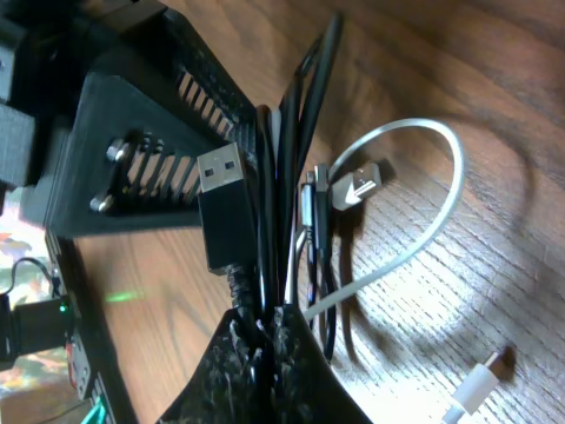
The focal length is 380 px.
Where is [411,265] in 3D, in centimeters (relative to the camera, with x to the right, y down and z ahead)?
(5.6, 2.3, 17.2)

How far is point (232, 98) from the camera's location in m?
0.170

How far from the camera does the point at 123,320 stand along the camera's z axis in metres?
0.420

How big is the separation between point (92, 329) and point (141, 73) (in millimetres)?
446

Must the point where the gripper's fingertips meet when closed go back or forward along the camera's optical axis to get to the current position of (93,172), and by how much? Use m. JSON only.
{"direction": "forward", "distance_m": 0.021}

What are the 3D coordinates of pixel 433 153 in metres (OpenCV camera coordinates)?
(0.063, -0.024, 0.164)

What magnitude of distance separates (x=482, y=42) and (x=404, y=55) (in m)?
0.032

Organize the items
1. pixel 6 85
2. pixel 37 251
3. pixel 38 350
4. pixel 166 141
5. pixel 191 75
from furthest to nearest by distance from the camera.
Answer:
1. pixel 37 251
2. pixel 38 350
3. pixel 191 75
4. pixel 166 141
5. pixel 6 85

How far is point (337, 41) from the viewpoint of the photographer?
192 mm

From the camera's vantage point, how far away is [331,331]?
201 mm

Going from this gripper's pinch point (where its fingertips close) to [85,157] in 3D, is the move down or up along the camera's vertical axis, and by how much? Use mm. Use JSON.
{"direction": "up", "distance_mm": 51}

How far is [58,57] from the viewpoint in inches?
4.29

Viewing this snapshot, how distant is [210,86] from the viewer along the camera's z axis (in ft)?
0.549

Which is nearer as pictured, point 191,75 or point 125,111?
point 125,111

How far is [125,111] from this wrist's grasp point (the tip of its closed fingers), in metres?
0.074

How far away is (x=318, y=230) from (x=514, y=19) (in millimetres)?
114

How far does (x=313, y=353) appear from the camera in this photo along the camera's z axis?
0.069 m

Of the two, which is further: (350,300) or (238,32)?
(238,32)

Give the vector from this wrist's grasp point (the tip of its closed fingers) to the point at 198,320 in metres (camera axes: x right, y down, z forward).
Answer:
(-0.060, 0.053, 0.206)

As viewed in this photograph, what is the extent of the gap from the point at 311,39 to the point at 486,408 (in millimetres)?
191

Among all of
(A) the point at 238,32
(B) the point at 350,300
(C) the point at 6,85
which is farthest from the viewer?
(A) the point at 238,32

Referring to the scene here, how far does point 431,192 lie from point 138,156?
118 mm

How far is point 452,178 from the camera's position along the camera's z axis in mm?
159

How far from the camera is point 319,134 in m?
0.208

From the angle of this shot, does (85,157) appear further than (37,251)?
No

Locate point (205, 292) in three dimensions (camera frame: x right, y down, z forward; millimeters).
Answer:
(-60, 62, 293)

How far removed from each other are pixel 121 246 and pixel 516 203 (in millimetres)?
380
